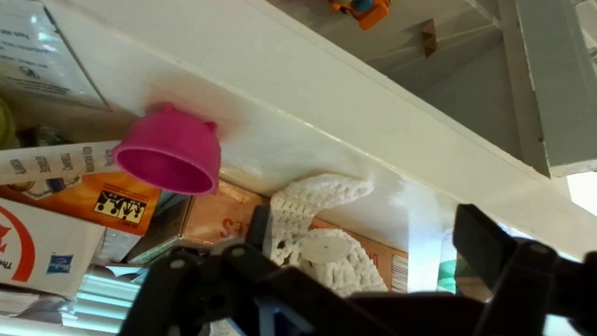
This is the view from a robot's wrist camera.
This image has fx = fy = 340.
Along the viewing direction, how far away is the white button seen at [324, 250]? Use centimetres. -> About 23.9 cm
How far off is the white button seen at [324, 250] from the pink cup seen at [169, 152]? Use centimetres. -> About 12.5 cm
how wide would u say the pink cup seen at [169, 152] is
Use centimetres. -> About 5.0 cm
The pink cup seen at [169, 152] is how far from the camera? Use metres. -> About 0.172 m
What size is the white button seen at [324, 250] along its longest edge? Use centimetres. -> About 3.5 cm
